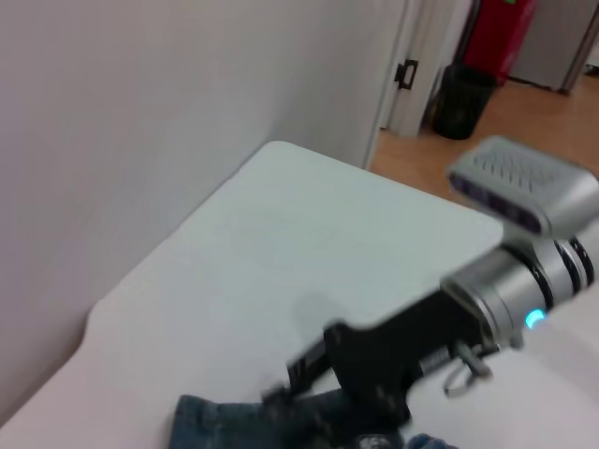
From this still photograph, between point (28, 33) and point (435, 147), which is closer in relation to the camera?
point (28, 33)

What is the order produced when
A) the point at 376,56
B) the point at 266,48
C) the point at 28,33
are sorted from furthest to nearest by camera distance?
the point at 376,56, the point at 266,48, the point at 28,33

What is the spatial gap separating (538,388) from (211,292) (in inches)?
12.86

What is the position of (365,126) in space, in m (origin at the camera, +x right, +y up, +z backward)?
(0.179, 0.249, -1.412)

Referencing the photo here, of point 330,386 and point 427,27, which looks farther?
point 427,27

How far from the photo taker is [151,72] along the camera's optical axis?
485 millimetres

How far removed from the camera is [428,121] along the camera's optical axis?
247.0 cm

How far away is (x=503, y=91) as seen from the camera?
110.55 inches

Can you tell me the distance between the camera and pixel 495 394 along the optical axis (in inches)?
20.85

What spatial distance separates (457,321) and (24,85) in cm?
32.1

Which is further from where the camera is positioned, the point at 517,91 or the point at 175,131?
the point at 517,91

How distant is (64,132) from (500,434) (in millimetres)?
432

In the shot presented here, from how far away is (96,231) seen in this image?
0.50m

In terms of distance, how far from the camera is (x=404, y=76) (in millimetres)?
2241

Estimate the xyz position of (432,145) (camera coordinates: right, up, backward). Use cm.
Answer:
(57.0, 33.5, -233.4)

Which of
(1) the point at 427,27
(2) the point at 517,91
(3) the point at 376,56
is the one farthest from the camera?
(2) the point at 517,91

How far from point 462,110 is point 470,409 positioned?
195.8 centimetres

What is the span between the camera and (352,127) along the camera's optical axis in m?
1.27

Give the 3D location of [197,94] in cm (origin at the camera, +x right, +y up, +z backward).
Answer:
(-9.6, 13.3, -57.1)

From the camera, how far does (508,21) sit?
2.39 meters

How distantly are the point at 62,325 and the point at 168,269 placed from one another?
4.78 inches

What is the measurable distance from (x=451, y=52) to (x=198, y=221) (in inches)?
77.54

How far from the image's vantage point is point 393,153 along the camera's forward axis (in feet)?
7.39
